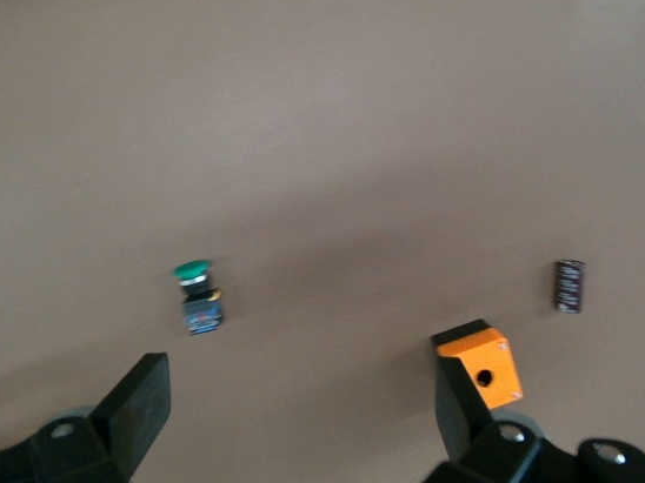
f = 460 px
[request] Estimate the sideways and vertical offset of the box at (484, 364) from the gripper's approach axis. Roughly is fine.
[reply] Right 18 centimetres, down 16 centimetres.
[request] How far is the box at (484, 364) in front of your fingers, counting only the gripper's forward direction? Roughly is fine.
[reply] 33 centimetres.
